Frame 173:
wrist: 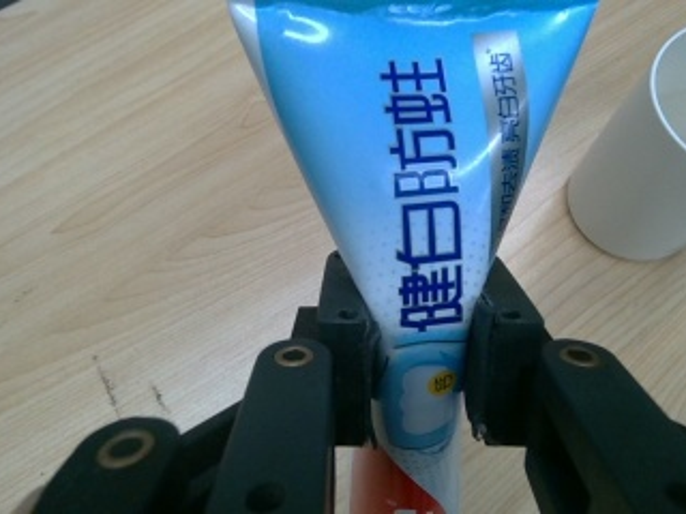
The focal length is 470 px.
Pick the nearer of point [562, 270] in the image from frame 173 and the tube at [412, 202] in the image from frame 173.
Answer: the tube at [412, 202] in the image from frame 173
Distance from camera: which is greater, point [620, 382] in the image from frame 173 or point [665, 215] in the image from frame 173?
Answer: point [665, 215] in the image from frame 173
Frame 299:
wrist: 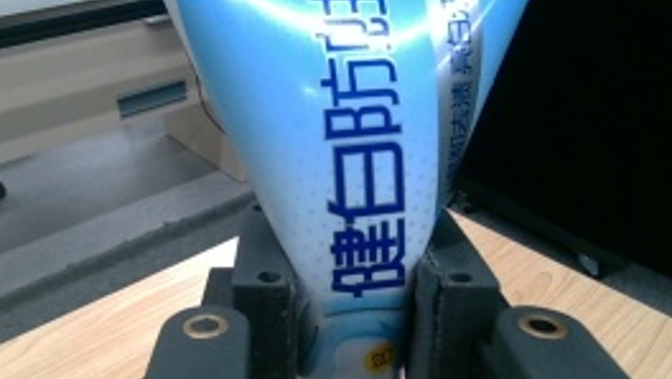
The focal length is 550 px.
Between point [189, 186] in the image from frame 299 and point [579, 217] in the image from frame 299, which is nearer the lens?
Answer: point [579, 217] in the image from frame 299
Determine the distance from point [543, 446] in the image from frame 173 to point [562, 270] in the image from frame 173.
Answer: about 199mm
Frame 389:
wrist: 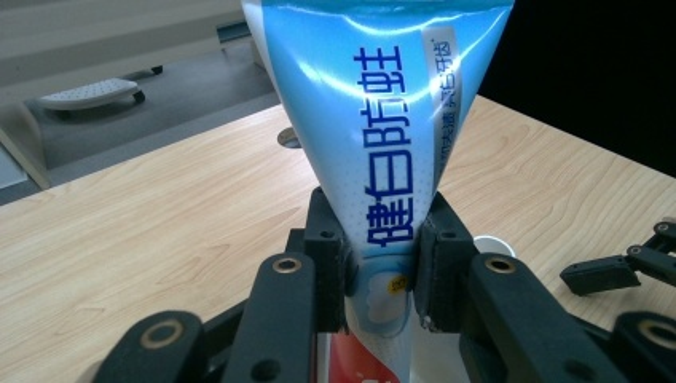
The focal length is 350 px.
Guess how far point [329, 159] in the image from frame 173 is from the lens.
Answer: about 77mm
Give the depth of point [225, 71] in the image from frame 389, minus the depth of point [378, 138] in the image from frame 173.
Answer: 1934mm
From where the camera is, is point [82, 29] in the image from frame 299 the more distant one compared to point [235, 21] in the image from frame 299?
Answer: yes
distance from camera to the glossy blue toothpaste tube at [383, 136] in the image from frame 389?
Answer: about 77mm
